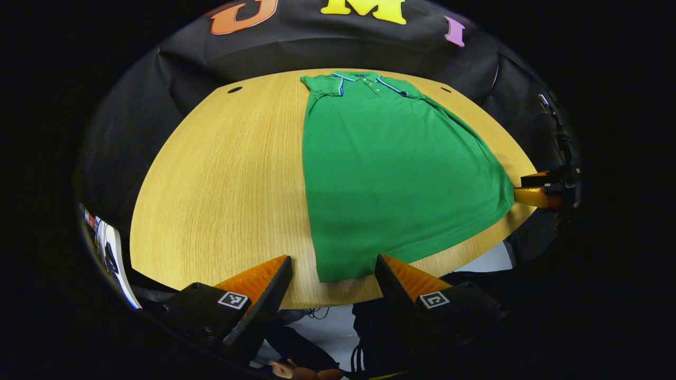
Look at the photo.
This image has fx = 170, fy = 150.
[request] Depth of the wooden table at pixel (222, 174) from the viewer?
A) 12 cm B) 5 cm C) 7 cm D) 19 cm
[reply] D)
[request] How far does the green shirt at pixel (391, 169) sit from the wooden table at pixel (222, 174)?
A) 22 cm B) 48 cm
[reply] A)
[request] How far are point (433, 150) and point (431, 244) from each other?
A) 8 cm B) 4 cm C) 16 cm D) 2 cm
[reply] C)
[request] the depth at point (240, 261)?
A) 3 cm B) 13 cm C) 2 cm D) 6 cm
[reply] B)
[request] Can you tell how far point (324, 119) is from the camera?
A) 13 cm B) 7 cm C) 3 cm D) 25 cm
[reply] D)
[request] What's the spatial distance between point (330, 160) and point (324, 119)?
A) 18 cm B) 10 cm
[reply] B)
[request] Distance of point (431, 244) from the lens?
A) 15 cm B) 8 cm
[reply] A)
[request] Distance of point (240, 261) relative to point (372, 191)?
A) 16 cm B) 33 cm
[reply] A)
